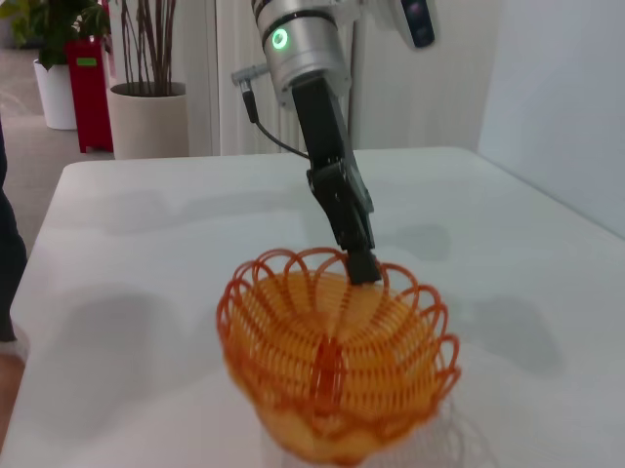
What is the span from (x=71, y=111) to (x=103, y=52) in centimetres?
53.7

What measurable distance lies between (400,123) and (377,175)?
1.686 ft

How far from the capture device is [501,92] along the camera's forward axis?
872mm

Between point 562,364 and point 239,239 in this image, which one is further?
point 239,239

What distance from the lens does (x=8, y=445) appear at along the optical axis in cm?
33.6

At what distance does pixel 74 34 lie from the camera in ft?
9.608

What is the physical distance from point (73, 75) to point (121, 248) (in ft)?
9.079

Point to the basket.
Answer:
(337, 361)

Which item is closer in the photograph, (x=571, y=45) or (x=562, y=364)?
(x=562, y=364)

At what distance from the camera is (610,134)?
666 mm

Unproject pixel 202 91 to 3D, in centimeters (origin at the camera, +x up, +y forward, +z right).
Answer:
(42.8, 176.1, -34.4)

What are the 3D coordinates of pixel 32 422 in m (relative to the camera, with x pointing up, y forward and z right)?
(-0.111, 0.352, -0.169)

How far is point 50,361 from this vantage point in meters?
0.407

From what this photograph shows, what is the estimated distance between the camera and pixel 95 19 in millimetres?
2883

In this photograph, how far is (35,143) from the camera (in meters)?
3.257

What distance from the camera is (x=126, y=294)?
0.490m

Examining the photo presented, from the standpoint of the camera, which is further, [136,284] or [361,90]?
[361,90]

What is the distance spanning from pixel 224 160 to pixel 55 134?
2.993 metres
